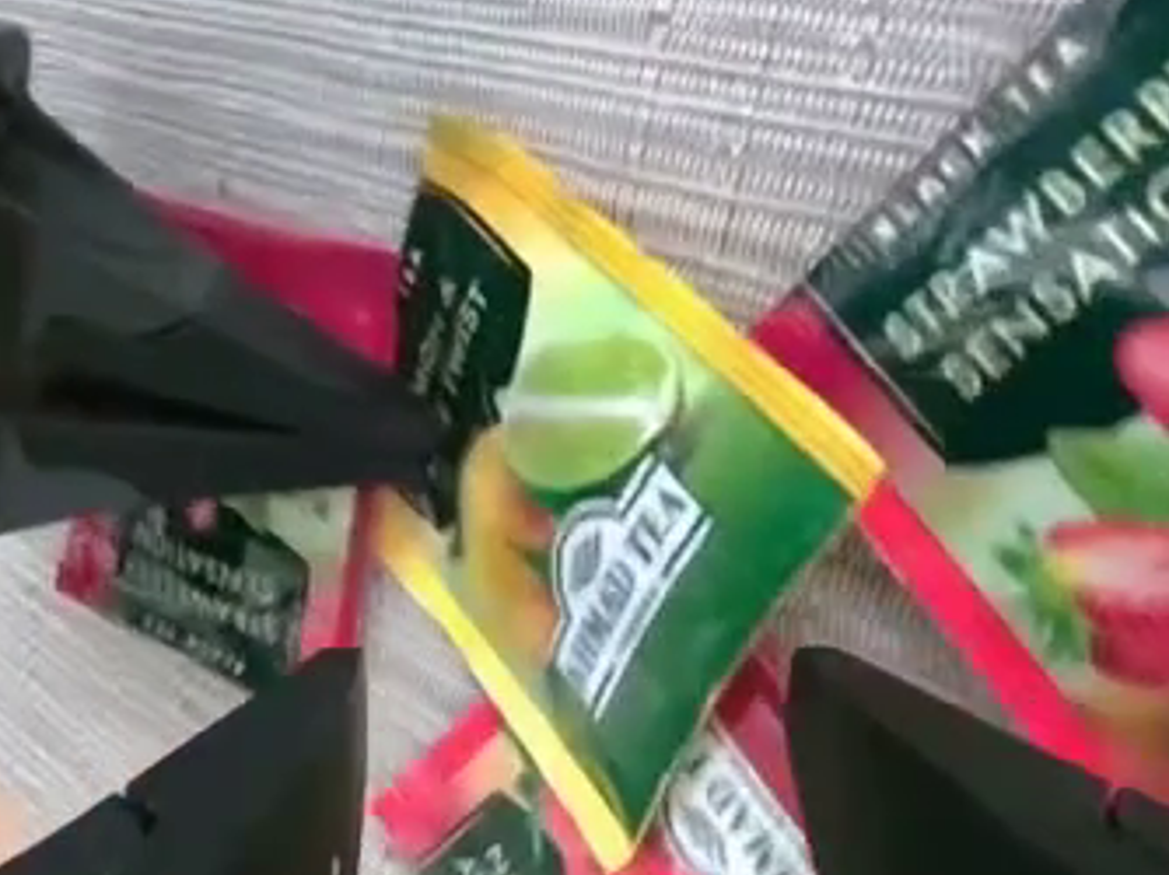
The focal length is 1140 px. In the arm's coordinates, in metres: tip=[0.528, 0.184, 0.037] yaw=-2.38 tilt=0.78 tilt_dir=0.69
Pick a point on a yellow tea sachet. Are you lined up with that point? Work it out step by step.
Yellow tea sachet: at (652, 474)
Going straight down, the gripper lands at: (740, 611)
Error right in the picture: about -0.014 m
Error up in the picture: about 0.012 m
Picture right, in the arm's axes = (cos(yaw), sin(yaw)) = (cos(-2.38), sin(-2.38)) = (-0.724, -0.690)
Picture up, in the arm's axes = (-sin(yaw), cos(yaw)) = (0.690, -0.724)
Move = error right * picture right + error up * picture up = -0.014 * (-0.724, -0.690) + 0.012 * (0.690, -0.724) = (0.018, 0.001) m
New position = tip + move = (0.528, 0.184) + (0.018, 0.001) = (0.546, 0.185) m
Length of the move = sqrt(0.018^2 + 0.001^2) = 0.018 m
Lined up (within 0.02 m)? 0.018 < 0.02, so yes
